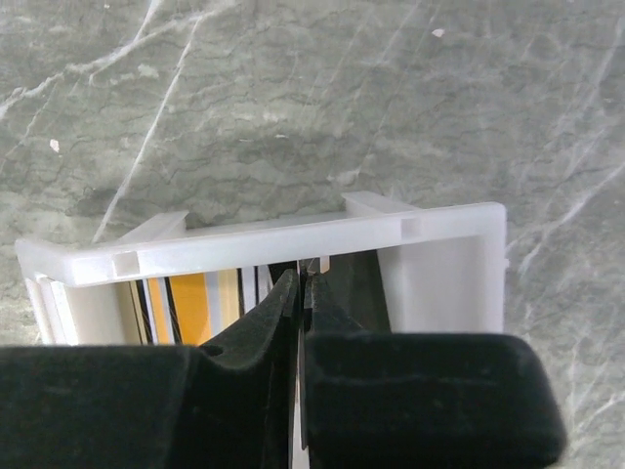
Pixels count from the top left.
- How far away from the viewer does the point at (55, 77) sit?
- 6.6 inches.
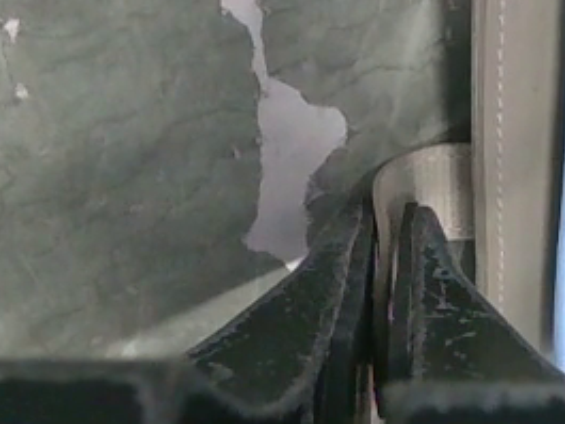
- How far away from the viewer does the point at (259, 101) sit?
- 5.2 inches.
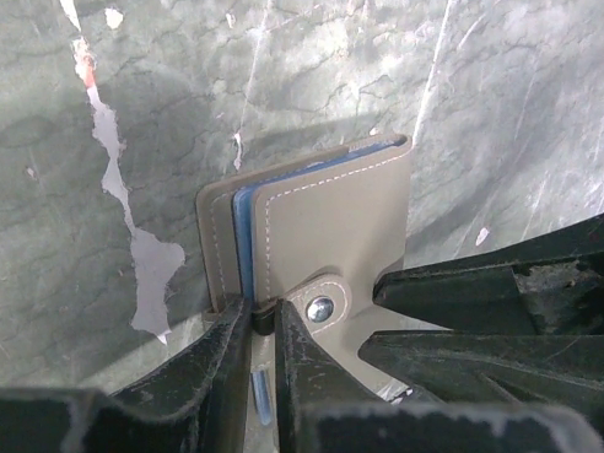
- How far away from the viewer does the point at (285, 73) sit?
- 5.7 inches.
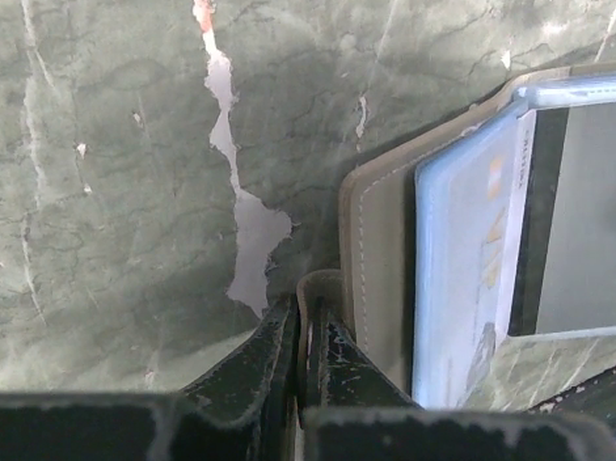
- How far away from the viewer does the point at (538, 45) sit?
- 5.9 inches.
